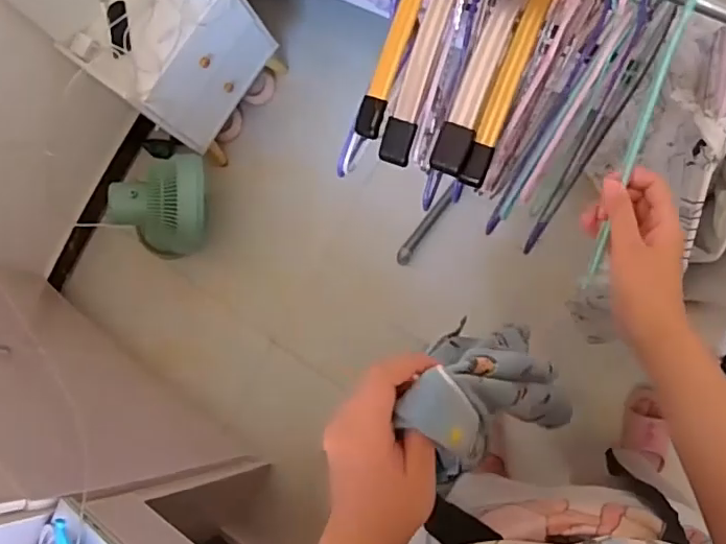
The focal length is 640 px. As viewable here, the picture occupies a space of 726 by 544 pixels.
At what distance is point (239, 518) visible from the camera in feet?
4.359

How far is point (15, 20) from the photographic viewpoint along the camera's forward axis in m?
1.029

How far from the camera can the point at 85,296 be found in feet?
4.961

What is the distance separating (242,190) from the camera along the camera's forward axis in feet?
4.944

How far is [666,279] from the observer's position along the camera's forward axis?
1.315ft

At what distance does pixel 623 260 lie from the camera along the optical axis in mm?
414

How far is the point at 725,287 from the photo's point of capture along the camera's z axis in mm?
534

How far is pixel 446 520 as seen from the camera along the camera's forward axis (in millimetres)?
458

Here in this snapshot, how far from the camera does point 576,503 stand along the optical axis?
1.462 ft
